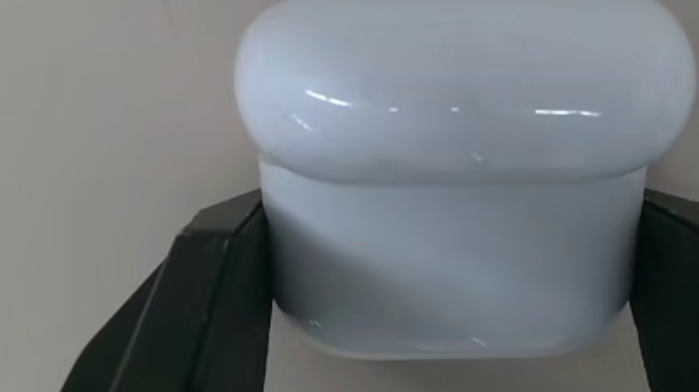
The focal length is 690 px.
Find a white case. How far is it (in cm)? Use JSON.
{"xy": [457, 182], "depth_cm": 7.5}
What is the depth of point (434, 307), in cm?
8.6
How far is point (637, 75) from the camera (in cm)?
7.0
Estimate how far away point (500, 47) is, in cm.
7.1
